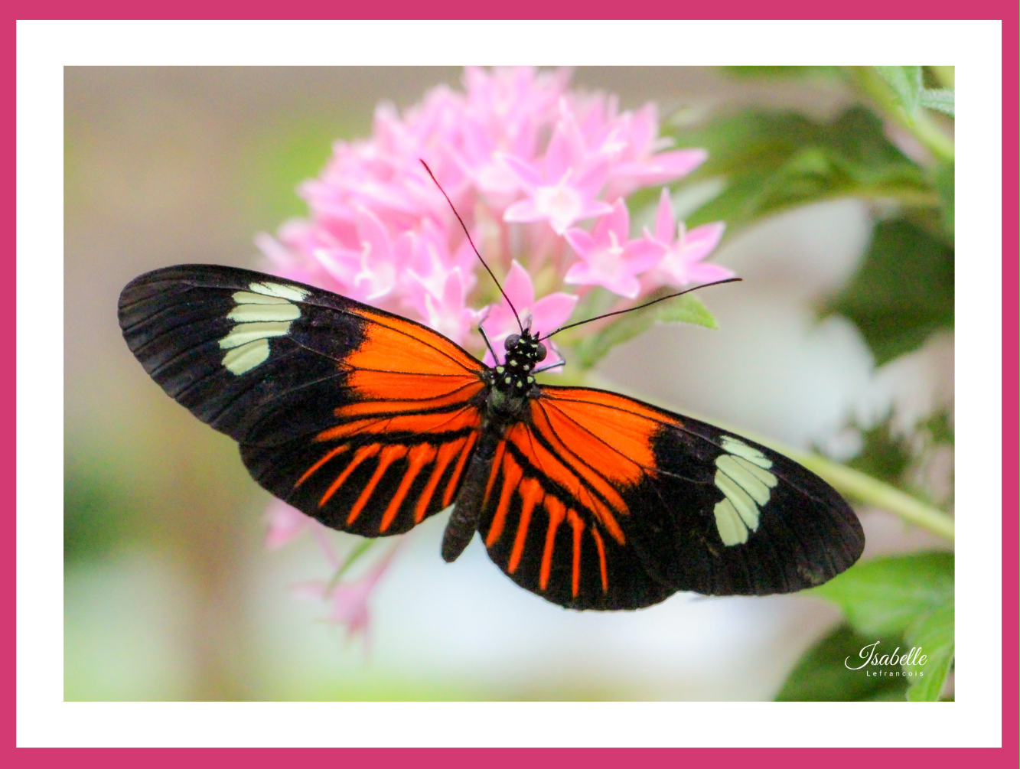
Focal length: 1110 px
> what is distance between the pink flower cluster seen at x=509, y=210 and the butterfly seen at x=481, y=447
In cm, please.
Around 2.3 cm
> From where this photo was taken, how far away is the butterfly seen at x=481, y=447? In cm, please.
Around 10.8 cm
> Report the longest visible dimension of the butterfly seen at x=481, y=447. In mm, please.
Around 72 mm
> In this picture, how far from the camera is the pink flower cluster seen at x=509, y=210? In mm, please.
Around 108 mm
